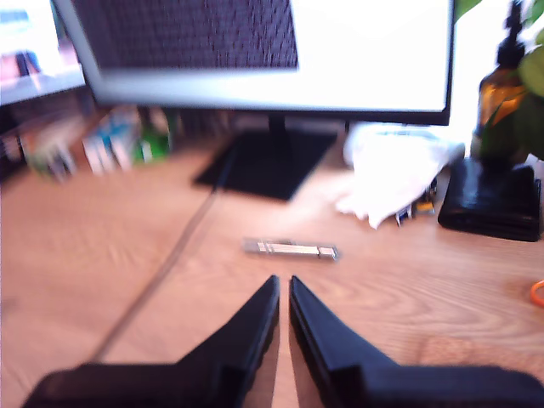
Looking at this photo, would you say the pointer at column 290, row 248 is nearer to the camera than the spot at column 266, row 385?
No
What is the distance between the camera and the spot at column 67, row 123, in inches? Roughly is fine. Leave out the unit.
31
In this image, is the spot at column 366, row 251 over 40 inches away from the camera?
No
